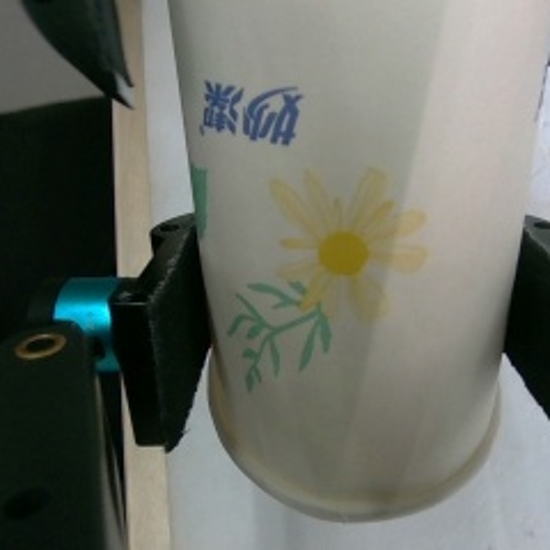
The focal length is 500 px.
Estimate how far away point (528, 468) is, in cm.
16.4
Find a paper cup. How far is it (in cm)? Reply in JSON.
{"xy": [360, 101], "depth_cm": 6.6}
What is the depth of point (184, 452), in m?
0.162
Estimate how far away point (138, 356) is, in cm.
7.8
